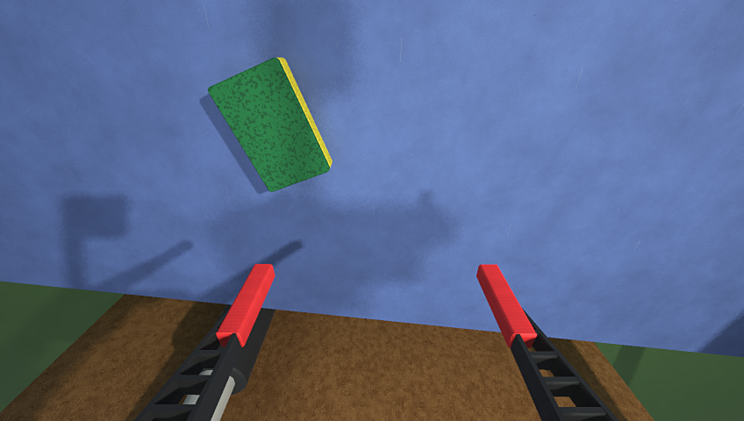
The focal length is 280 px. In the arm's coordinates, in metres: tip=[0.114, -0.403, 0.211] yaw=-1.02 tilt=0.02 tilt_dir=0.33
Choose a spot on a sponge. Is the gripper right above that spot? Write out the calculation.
Sponge: pixel (273, 124)
Going straight down, the gripper lands at: (374, 166)
Offset right in the image ≈ -0.085 m
Offset up in the image ≈ 0.047 m
Image right, in the arm's axes = (cos(yaw), sin(yaw)) = (cos(-1.02), sin(-1.02)) = (0.523, -0.852)
Image up, in the arm's axes = (-sin(yaw), cos(yaw)) = (0.852, 0.523)
Move = offset right × image right + offset up × image up = -0.085 × (0.523, -0.852) + 0.047 × (0.852, 0.523) = (-0.004, 0.097) m
New position = tip + move = (0.114, -0.403) + (-0.004, 0.097) = (0.110, -0.306) m
Length of the move = √((-0.004)² + 0.097²) = 0.097 m
Lined up (within 0.02 m)? 0.097 ≥ 0.02, so no
